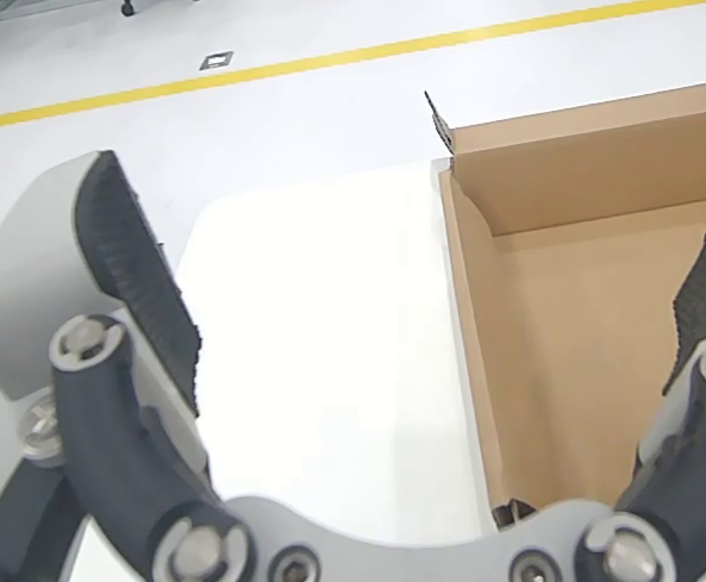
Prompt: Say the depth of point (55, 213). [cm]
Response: about 9.9 cm

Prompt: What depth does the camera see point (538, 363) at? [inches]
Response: about 13.0 in

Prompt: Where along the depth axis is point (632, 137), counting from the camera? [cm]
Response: about 35.4 cm

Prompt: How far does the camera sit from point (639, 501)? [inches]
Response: about 2.8 in

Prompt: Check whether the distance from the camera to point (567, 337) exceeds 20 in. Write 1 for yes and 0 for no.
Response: 0

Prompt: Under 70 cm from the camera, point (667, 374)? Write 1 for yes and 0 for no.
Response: 1

